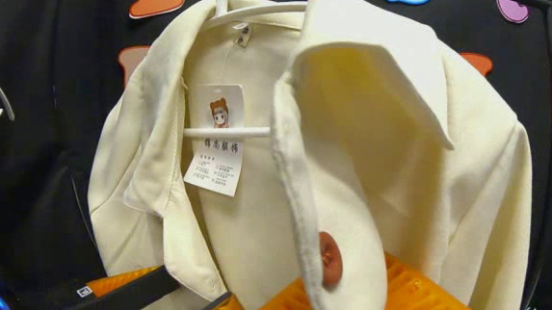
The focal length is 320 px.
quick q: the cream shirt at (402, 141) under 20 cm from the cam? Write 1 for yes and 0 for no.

1

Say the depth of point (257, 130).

Looks like 23.0 cm.

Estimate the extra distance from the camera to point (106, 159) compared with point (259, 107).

I'd say 7.6 cm.

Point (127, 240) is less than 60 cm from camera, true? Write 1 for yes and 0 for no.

1

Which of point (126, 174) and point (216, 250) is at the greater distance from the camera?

Point (126, 174) is further.

